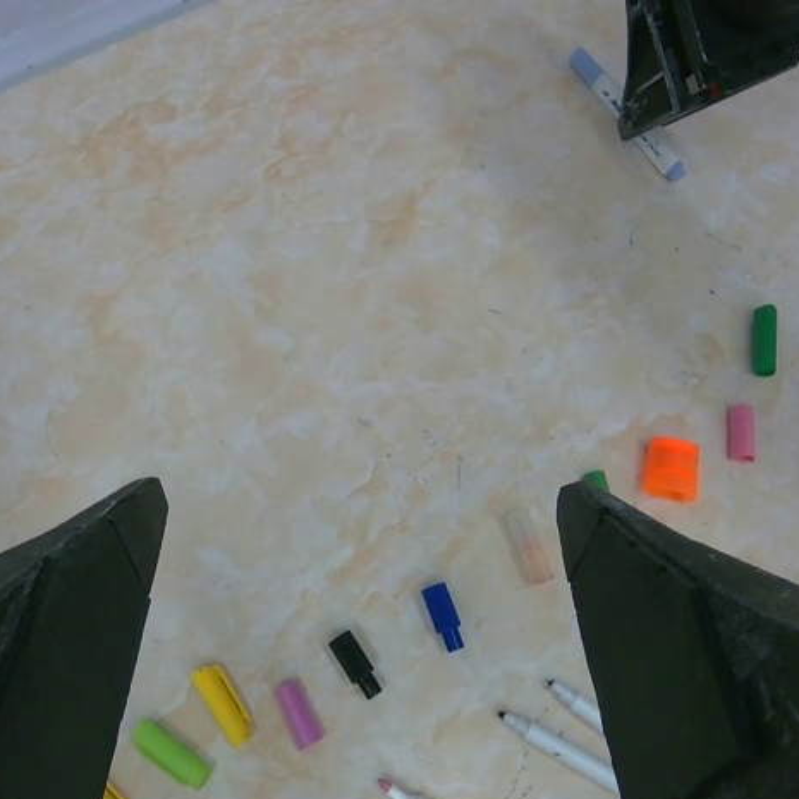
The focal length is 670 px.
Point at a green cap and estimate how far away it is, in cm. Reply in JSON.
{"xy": [153, 739], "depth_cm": 32.4}
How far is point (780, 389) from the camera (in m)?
0.381
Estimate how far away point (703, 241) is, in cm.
41.9
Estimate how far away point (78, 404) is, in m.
0.399
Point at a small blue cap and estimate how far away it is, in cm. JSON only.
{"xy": [440, 605], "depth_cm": 33.9}
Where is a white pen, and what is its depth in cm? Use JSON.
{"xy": [574, 756], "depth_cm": 31.3}
